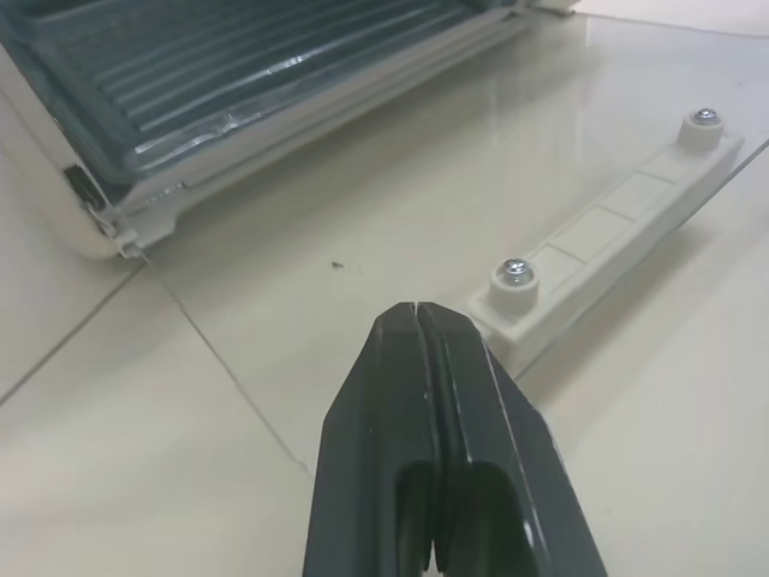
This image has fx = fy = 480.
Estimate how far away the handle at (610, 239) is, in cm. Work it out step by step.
Actual span: about 2.3 cm
Edges: (584, 210), (634, 265)
Span in the image = sqrt((634 - 584)^2 + (265 - 210)^2) = 74 px
Distance from the camera = focal length * actual span / span in the image = 480 * 2.3 / 74 = 14.9 cm
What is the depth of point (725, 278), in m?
0.153
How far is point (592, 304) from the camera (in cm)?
14.3
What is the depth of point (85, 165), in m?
0.168
